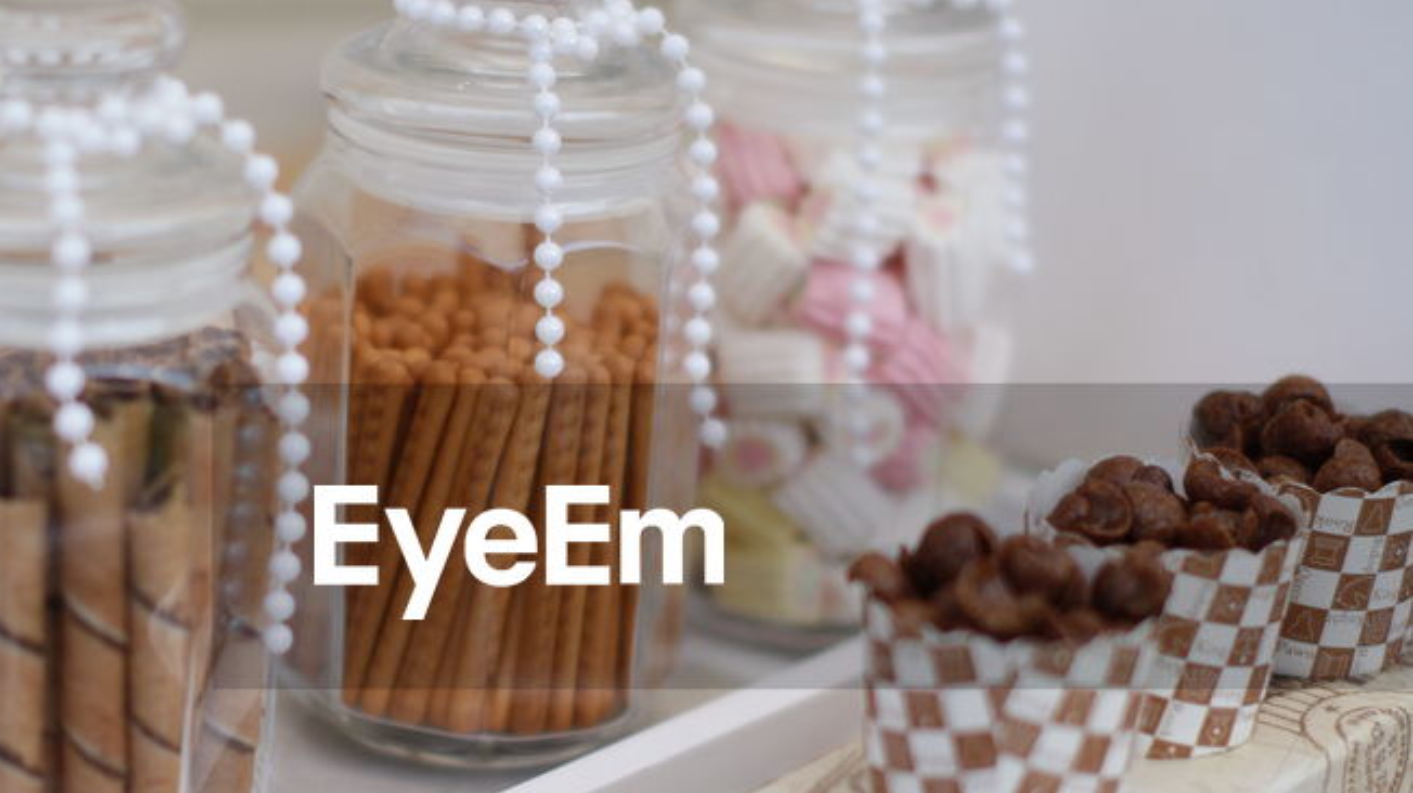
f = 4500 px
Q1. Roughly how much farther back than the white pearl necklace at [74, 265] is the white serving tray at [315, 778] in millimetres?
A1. 145

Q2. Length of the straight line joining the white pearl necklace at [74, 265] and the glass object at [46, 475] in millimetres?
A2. 47

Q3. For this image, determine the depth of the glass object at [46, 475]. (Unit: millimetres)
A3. 974

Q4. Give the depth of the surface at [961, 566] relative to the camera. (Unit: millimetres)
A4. 1010

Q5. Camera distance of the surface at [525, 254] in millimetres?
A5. 1091

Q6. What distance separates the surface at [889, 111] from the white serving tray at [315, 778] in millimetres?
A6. 246

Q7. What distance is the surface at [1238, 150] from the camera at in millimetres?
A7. 1232

